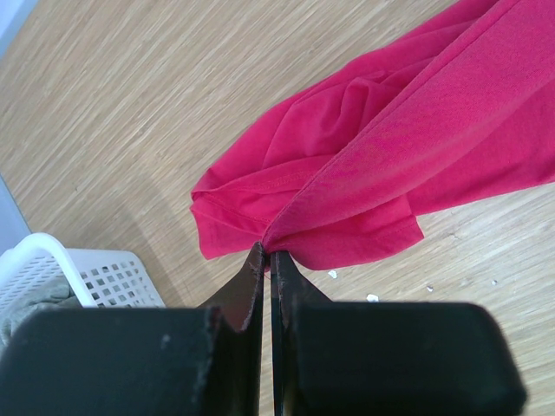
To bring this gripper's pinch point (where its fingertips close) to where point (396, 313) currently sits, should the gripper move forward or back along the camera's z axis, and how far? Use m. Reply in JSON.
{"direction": "back", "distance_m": 0.116}

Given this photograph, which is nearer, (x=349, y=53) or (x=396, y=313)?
(x=396, y=313)

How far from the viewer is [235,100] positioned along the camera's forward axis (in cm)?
31.4

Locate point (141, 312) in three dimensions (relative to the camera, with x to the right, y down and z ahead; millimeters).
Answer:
(-13, 10, 33)

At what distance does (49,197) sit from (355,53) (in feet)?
1.31

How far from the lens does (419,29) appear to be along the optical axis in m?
0.25

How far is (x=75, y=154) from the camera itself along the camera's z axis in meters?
0.40

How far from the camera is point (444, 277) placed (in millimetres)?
265

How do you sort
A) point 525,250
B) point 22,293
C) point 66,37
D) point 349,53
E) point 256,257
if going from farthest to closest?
point 66,37, point 22,293, point 349,53, point 525,250, point 256,257

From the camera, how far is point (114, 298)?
304 mm

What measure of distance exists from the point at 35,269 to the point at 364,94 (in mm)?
333

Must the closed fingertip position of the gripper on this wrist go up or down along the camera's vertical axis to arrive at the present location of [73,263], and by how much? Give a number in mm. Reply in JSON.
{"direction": "down", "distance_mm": 25}

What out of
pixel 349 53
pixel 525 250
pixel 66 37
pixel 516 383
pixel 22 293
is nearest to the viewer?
pixel 516 383

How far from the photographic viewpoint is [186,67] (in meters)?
0.33

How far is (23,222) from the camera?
0.45 meters

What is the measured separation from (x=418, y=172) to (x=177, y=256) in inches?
10.27

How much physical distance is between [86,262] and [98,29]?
0.824ft

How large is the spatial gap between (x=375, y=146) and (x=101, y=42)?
0.34 meters

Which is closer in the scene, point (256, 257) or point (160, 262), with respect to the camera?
point (256, 257)

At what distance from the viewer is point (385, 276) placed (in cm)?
28.3

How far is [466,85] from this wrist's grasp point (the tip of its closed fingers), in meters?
0.13

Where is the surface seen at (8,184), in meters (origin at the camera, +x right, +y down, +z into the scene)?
(-0.364, -0.035, 0.454)

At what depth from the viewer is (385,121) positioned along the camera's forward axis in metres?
0.18

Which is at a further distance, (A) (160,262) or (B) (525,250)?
(A) (160,262)

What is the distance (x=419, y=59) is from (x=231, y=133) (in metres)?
0.17

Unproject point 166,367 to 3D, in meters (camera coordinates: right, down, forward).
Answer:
(-0.010, 0.014, 0.030)

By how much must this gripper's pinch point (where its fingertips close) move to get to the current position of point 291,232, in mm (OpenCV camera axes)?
(10, -7, 16)
